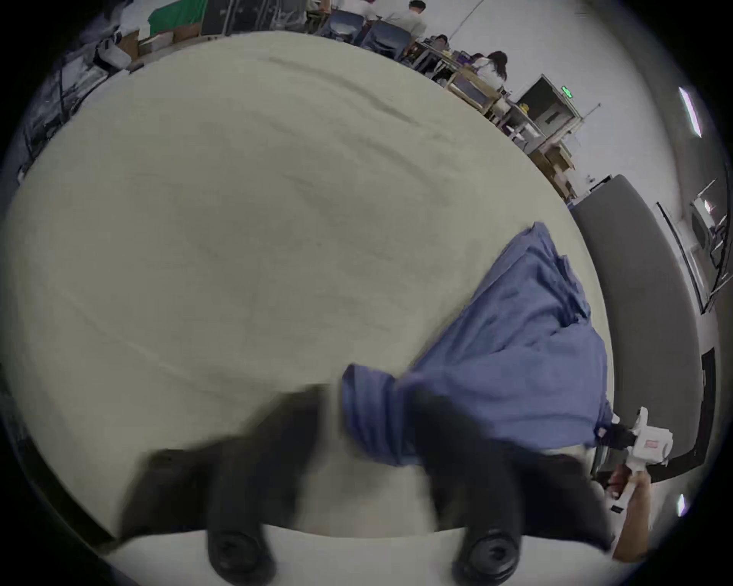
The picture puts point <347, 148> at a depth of 22.9 centimeters.
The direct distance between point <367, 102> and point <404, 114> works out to 8.3 centimeters.
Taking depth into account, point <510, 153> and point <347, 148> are 85.2 centimeters apart.
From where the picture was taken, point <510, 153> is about 64.7 centimeters away.
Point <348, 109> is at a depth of 26.1 centimeters.
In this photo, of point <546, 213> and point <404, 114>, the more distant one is point <546, 213>.
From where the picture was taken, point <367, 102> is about 29.5 centimeters away.
